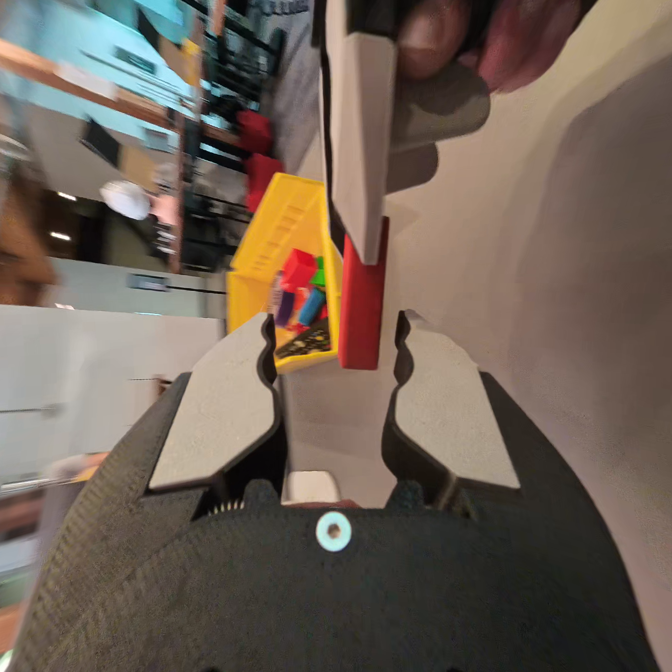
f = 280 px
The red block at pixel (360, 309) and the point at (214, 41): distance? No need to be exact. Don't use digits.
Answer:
four hundred thirty centimetres
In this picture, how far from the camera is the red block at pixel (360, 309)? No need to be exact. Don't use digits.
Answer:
eleven centimetres
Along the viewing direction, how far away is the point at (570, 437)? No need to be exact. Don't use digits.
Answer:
sixteen centimetres
